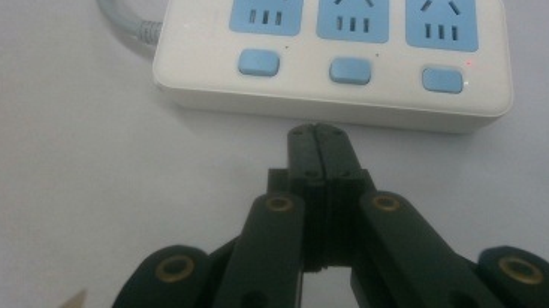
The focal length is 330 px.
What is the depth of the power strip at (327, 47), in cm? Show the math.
Physical size ≈ 16.2 cm
Endpoints: (162, 34), (508, 63)
Size in the image = √((508 − 162)² + (63 − 34)²) = 347 px
Depth = focal length × physical size ÷ size in the image = 330 × 16.2 ÷ 347 = 15.4 cm
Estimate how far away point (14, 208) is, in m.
0.162
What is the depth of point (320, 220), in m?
0.081
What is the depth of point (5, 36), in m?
0.190
